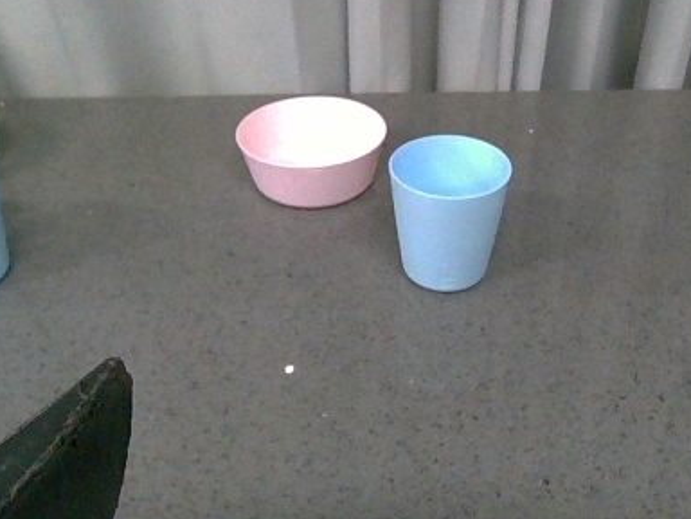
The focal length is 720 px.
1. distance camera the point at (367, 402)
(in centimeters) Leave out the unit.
40.3
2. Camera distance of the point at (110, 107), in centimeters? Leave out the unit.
72.7
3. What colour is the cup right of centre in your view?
Light blue
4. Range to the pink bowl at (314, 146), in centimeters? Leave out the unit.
62.8
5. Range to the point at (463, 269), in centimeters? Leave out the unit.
46.2
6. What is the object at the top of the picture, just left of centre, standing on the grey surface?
A bowl
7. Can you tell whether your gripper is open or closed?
No, not enough of it is visible
